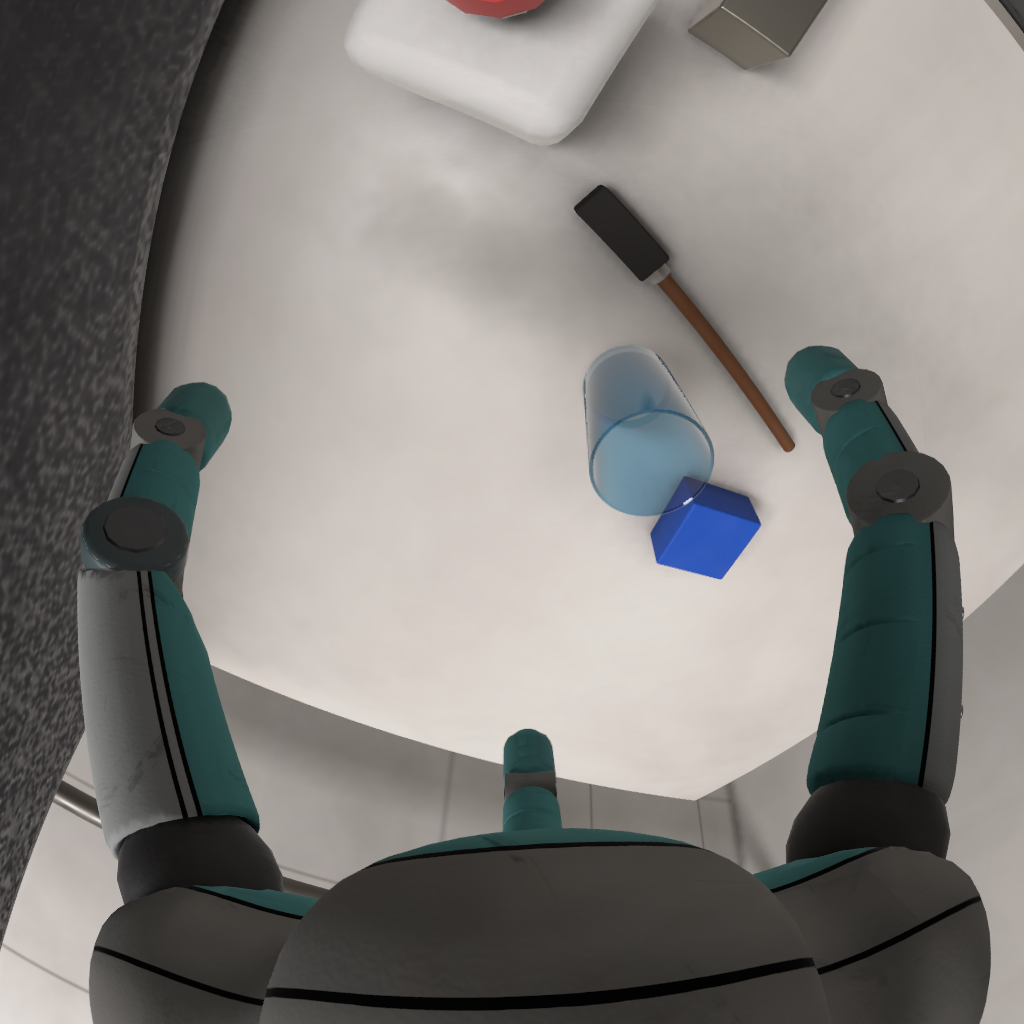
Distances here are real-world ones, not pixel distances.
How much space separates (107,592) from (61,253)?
219 millimetres

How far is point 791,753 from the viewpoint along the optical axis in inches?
64.51

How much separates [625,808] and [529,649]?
1434 mm

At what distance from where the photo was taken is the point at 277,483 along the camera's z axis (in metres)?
0.393

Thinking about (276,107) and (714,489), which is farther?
(714,489)

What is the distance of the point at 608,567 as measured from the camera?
1.413 feet

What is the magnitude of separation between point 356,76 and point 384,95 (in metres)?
0.021

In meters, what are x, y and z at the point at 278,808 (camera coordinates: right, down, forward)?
(-0.595, 0.756, 1.107)

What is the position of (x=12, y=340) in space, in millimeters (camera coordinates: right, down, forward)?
(-227, -78, 154)

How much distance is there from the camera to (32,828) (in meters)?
0.251

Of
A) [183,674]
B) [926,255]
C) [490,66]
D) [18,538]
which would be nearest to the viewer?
[183,674]

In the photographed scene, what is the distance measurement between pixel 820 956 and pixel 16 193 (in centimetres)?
29.1

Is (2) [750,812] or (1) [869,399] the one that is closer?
(1) [869,399]

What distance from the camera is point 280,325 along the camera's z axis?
0.311 metres

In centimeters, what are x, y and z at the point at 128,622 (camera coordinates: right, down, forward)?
(-5.9, 1.7, 6.5)

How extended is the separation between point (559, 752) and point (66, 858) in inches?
46.99

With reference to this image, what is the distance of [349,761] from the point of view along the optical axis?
1301 millimetres

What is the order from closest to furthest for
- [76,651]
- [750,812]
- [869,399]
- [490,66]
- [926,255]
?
1. [869,399]
2. [490,66]
3. [926,255]
4. [76,651]
5. [750,812]

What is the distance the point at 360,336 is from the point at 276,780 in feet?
4.199

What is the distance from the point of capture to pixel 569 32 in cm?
11.4

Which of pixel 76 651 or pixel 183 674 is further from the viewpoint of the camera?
pixel 76 651

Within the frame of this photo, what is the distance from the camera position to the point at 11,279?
136 millimetres

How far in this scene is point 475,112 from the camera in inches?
5.62
